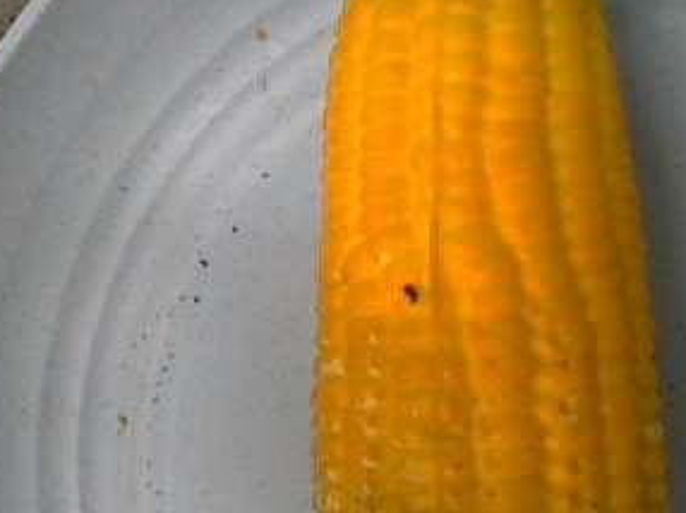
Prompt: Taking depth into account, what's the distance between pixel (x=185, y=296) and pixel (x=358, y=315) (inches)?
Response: 2.2

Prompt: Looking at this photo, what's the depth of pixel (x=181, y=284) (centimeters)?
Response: 16.6

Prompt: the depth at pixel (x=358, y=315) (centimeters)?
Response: 11.9

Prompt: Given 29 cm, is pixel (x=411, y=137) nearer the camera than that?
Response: Yes

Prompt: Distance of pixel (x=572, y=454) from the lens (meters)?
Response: 0.108

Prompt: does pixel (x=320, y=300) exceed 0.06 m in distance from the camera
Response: Yes

